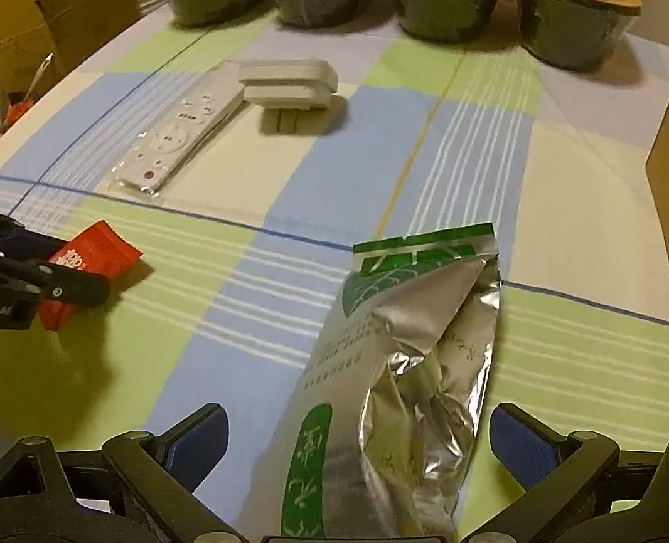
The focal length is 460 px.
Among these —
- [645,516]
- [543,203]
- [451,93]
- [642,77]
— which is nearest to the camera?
[645,516]

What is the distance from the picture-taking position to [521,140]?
1.030ft

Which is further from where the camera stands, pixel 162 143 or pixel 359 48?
pixel 359 48

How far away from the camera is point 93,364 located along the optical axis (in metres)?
0.221

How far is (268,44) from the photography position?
43.7 cm

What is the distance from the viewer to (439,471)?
0.544ft

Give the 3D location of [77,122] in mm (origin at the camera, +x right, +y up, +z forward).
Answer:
(-242, 143, 381)

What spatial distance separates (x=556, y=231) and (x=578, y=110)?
0.155m

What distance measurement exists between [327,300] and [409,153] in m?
0.129

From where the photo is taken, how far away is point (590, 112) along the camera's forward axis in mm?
338

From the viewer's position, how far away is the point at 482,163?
0.298 metres

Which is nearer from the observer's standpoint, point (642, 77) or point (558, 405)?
point (558, 405)

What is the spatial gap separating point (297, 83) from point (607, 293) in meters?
0.233

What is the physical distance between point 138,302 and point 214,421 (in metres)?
0.149

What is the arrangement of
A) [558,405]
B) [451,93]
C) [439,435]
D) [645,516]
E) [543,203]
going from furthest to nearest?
1. [451,93]
2. [543,203]
3. [558,405]
4. [439,435]
5. [645,516]

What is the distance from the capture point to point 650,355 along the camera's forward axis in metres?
0.200

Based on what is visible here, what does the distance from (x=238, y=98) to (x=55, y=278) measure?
0.214m

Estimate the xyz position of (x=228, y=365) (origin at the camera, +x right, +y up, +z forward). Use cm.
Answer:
(-5.1, -4.4, 21.7)

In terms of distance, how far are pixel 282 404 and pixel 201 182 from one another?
17.0 centimetres

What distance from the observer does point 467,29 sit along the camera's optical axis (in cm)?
40.2

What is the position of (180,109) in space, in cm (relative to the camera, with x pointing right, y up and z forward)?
(-11.9, 12.6, 33.5)

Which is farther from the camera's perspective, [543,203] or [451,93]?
[451,93]

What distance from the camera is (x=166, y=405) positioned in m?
0.204
